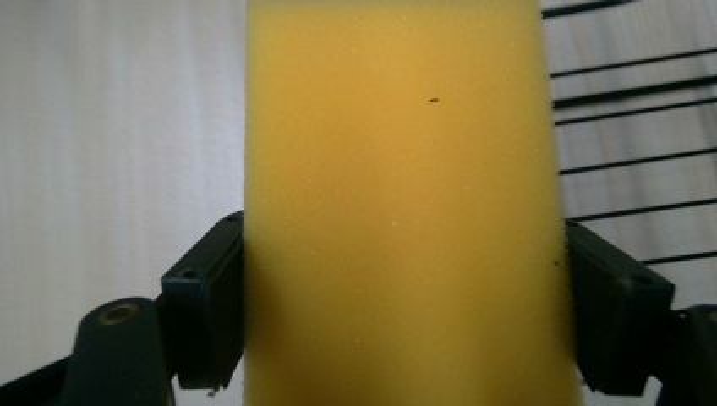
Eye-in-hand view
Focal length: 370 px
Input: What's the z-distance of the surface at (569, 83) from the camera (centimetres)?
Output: Looks like 17.0 cm.
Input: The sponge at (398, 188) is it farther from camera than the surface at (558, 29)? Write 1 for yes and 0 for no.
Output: 0
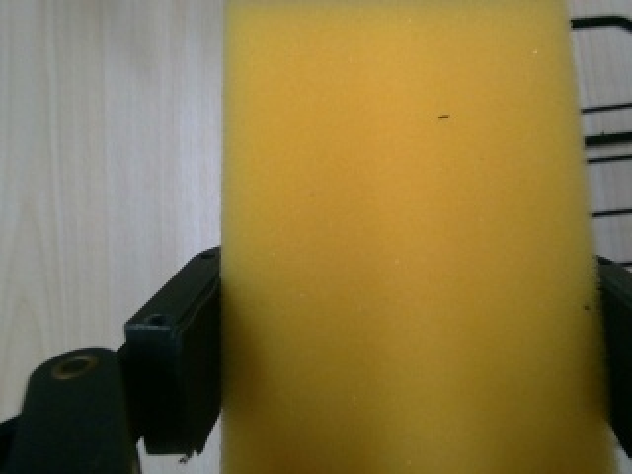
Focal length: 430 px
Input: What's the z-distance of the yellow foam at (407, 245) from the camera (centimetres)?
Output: Looks like 6.5 cm.
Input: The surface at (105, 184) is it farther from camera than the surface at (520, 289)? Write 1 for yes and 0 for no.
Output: 1
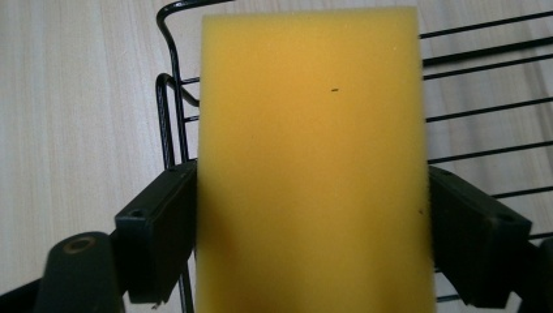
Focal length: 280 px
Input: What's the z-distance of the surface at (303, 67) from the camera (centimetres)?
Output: Looks like 7.6 cm.
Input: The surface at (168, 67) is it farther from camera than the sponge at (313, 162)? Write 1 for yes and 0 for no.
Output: 1
